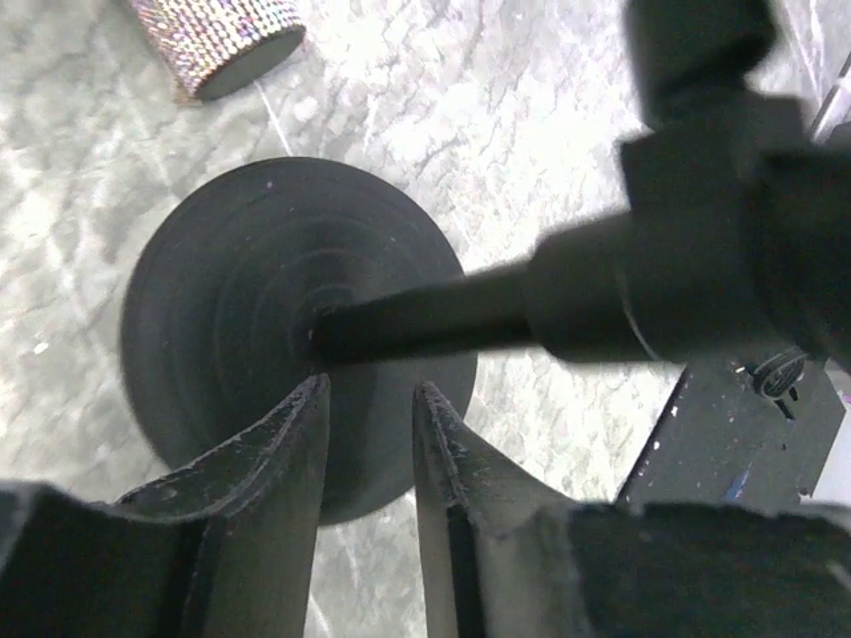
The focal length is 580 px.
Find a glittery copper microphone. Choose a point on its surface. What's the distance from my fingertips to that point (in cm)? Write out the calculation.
Where the fingertips would meet: pixel (369, 390), depth ≈ 14.9 cm
Glittery copper microphone: pixel (224, 40), depth ≈ 14.9 cm
Ahead = object depth - fingertip depth = 14.9 - 14.9 = 0.0 cm
Right of the fingertips ≈ -3.8 cm
Down from the fingertips ≈ -9.1 cm
Distance = √(ahead² + right² + down²) = √(0.0² + (-3.8)² + (-9.1)²) = 9.9 cm
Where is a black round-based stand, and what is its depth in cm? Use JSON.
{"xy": [298, 238], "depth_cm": 17.1}
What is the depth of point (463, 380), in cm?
20.5
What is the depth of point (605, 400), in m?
0.25
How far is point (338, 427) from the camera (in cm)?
17.8
